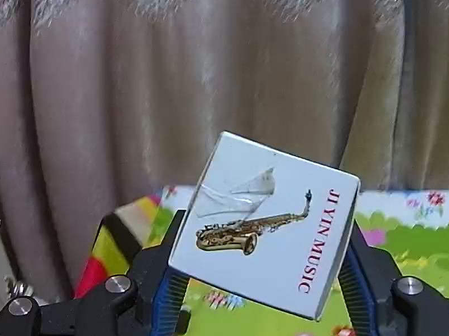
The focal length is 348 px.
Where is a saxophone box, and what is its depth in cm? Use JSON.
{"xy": [268, 225], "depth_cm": 8.4}
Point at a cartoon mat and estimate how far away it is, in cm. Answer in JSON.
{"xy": [436, 254], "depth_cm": 57.6}
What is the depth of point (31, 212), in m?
0.626
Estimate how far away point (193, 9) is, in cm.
63.3
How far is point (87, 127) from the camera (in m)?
0.623
